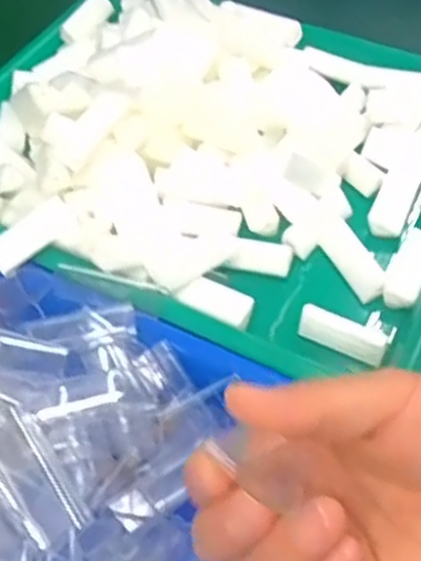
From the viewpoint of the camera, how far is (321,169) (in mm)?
426

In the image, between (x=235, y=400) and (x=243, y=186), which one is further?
(x=243, y=186)

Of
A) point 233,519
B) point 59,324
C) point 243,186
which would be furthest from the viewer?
point 243,186

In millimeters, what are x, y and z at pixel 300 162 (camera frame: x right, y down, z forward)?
(54, -71, 430)

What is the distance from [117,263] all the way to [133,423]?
83 mm

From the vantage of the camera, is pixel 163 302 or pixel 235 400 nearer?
pixel 235 400

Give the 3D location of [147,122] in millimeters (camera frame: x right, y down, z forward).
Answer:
(-36, -91, 415)

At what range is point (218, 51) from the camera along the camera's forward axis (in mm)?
450

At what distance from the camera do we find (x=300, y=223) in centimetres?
41.1

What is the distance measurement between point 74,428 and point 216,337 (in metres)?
0.075

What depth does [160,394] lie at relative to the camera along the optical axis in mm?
358

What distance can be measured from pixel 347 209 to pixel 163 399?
0.498 ft

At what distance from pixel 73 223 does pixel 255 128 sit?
126mm

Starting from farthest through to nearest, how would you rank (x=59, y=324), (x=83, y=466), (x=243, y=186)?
(x=243, y=186) > (x=59, y=324) > (x=83, y=466)

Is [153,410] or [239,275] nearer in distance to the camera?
[153,410]

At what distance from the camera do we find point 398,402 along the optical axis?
0.237m

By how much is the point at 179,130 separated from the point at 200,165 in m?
0.024

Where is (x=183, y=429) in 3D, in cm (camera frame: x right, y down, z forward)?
(-1.1, 6.6, 35.3)

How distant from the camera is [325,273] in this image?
0.412 m

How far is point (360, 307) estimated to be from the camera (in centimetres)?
39.7

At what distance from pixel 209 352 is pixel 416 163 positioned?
6.97 inches

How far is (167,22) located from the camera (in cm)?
44.3

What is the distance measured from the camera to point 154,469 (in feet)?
1.144
